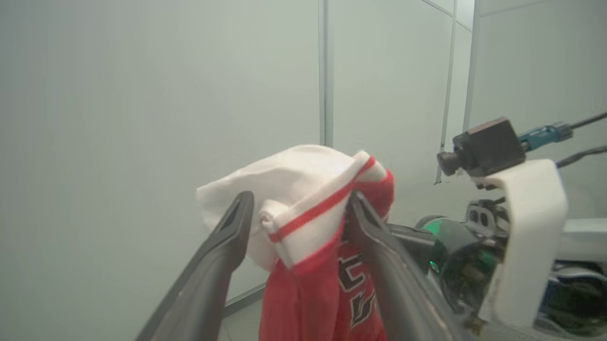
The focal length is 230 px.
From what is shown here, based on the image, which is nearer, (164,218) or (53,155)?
(53,155)

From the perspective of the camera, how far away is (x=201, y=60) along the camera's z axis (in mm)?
593

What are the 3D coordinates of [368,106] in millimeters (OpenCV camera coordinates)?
(287, -329, 1014)

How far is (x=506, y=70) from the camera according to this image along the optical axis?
121.6cm

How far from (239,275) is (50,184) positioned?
54.9cm

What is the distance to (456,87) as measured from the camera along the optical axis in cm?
138.8

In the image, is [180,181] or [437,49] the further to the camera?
[437,49]

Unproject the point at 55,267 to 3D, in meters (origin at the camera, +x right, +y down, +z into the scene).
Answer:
(-0.554, 0.194, 0.482)

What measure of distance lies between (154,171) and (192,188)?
0.102 meters

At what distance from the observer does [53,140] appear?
448mm

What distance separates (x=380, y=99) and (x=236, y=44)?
2.218 feet

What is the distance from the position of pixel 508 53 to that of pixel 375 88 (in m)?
0.871

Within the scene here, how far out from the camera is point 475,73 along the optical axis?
133.7 cm

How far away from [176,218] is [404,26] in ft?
3.999

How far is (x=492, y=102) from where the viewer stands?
4.249ft

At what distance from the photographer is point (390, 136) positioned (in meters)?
1.153

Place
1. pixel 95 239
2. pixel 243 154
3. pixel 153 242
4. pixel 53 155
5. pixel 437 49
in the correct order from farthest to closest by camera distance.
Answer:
pixel 437 49, pixel 243 154, pixel 153 242, pixel 95 239, pixel 53 155

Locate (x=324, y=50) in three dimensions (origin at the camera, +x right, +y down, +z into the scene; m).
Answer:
(0.076, -0.471, 0.822)

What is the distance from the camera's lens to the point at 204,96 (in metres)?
0.616

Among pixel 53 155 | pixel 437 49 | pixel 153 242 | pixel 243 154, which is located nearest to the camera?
pixel 53 155

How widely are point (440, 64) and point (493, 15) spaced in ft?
1.233

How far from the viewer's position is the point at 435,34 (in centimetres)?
118.8

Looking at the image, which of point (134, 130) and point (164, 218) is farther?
point (164, 218)
